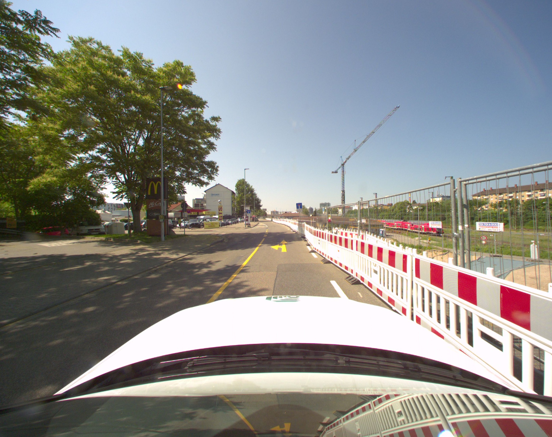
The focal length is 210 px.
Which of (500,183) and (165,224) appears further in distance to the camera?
(165,224)

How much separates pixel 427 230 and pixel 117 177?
280ft

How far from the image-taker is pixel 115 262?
24.7ft

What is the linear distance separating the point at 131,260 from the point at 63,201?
16.7 m

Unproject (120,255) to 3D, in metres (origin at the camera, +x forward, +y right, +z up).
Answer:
(9.00, -6.95, -1.63)

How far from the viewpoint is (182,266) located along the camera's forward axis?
7.33 m

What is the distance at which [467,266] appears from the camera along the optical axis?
16.8 m

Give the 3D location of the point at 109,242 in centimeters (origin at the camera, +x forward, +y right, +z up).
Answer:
(1343, -1105, -162)

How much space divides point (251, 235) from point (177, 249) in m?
8.55

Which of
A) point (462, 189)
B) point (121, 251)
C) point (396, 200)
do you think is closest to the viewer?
point (462, 189)

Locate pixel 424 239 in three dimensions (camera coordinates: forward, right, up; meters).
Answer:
(52.41, 36.78, -5.47)

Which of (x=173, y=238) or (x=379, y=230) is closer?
(x=173, y=238)

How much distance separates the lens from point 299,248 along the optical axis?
34.1 feet

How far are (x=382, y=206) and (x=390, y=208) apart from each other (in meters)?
0.44

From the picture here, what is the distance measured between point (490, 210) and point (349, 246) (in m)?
3.13

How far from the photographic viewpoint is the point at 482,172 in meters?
2.15

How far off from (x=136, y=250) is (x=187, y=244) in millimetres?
2690

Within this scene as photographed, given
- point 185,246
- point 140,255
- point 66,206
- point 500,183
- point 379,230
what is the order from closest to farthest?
point 500,183 < point 140,255 < point 185,246 < point 66,206 < point 379,230

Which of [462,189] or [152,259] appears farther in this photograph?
[152,259]

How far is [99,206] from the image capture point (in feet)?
69.8

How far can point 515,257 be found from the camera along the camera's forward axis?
57.5 ft

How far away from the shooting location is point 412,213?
133 inches

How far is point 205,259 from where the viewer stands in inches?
332
